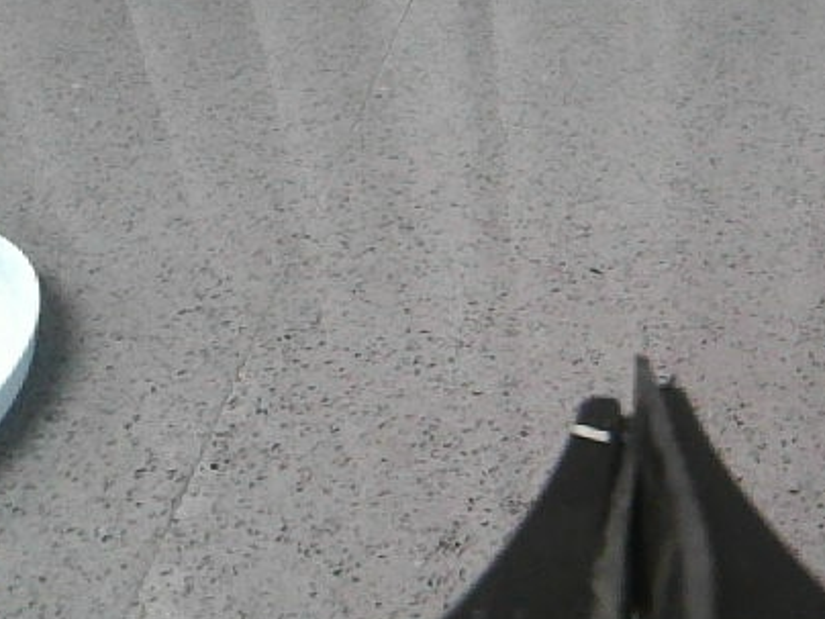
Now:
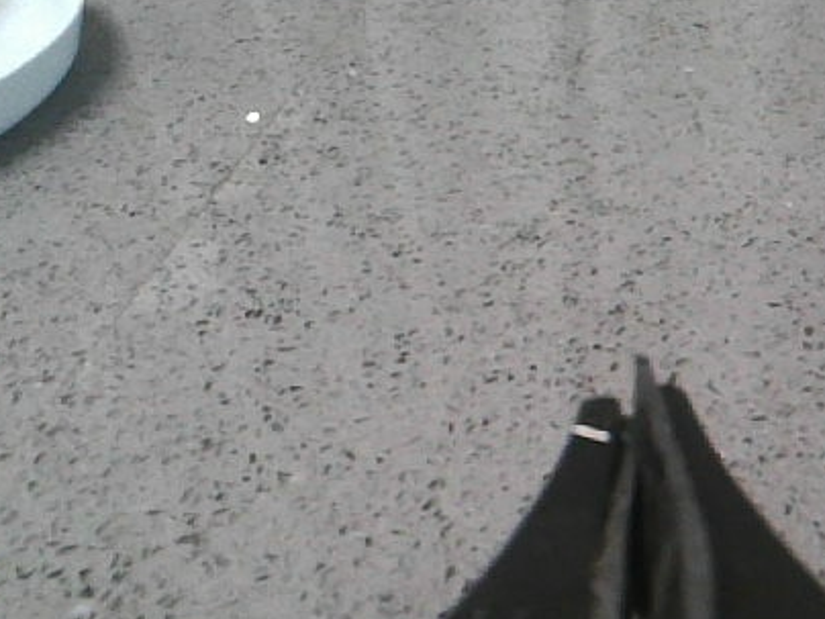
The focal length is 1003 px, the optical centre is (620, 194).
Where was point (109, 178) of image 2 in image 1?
[79, 496]
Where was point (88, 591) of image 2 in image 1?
out of view
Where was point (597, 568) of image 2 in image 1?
on the gripper
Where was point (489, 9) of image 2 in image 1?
[408, 257]
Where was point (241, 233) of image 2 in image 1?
[202, 557]
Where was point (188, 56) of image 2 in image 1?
[136, 333]
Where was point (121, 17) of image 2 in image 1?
[69, 285]
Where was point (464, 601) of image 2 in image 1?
on the gripper
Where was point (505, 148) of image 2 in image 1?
[427, 436]
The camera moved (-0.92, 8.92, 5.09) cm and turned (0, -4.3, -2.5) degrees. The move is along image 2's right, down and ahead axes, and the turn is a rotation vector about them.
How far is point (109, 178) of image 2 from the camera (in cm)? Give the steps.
In image 1: (79, 496)
Lens distortion: small
Without the rotation = (79, 496) rotated by (0, 4.3, 2.5) degrees = (161, 464)
Shift in y = 464 − 178 = 286 px
Pixels from centre = 464 − 194 = 270 px
Depth = (focal length × move down − pixels from centre × move ahead) ÷ shift = (1003 × 8.92 − 270 × 5.09) ÷ 286 = (8946.76 − 1374.3) ÷ 286 = 7572.46 ÷ 286 = 26.5 cm
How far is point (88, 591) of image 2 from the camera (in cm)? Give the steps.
In image 1: out of view, so can't triangulate
Depth by eye ≈ 16.4 cm
